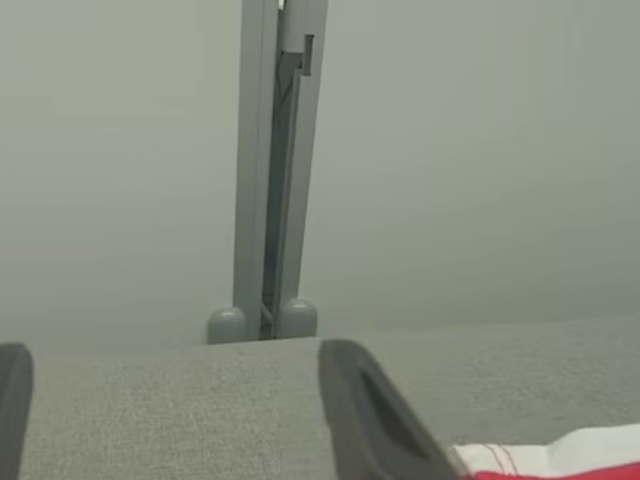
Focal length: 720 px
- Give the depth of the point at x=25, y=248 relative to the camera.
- Its depth is about 65.1 cm.
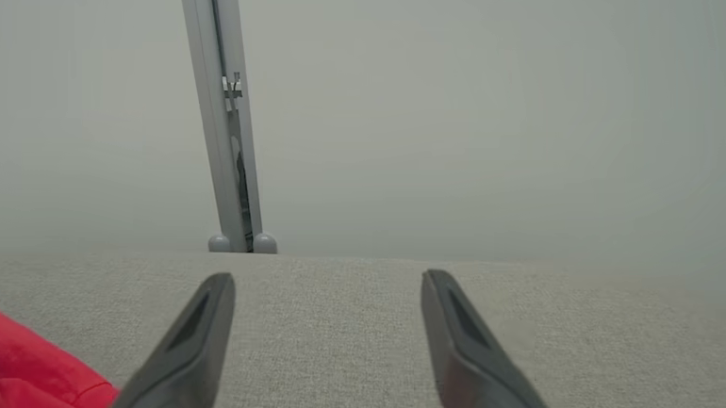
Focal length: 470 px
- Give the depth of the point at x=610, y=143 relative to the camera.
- Its depth is about 67.3 cm.
